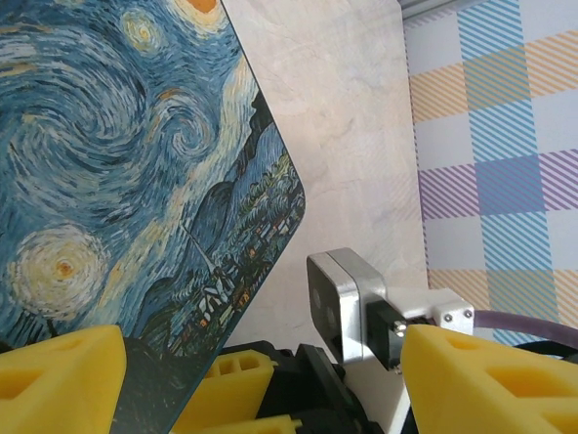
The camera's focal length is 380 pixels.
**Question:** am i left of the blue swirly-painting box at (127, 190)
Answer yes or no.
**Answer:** No.

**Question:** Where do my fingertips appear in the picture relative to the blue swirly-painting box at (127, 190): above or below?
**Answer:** Below.

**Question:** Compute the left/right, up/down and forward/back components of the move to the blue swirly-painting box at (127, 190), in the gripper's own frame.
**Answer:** Left: 39 mm, then up: 27 mm, then forward: 32 mm.

